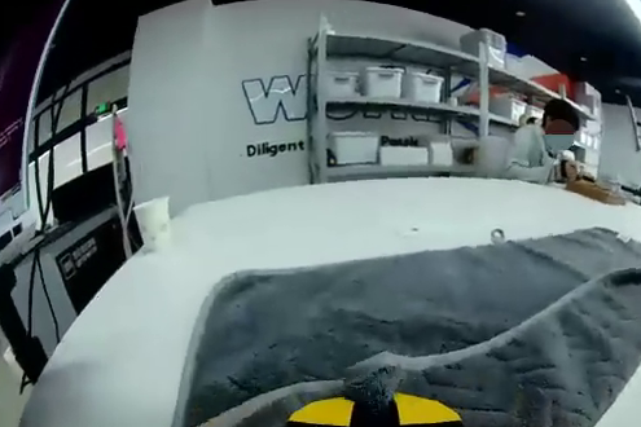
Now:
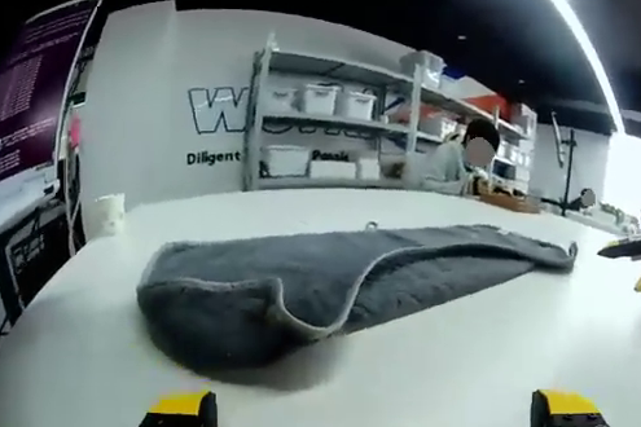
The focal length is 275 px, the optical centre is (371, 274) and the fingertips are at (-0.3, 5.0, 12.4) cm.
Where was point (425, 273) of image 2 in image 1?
[609, 323]
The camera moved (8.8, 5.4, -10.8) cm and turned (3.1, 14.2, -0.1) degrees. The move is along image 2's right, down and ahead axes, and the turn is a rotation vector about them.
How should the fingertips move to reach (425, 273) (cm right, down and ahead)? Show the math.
In image 1: (609, 323)
Lens distortion: too large to triangulate
Depth ≈ 30.0 cm
Right of the camera = (x − centre x) × depth / focal length = (425 − 371) × 30.0 / 275 = 5.9 cm
Down from the camera = (y − centre y) × depth / focal length = (273 − 274) × 30.0 / 275 = -0.1 cm
Offset = (right, down, depth) − fingertips = (5.9, -0.1, 30.0) − (-0.3, 5.0, 12.4) = (6.2, -5.1, 17.6) cm
Is that point where the fingertips would close? no
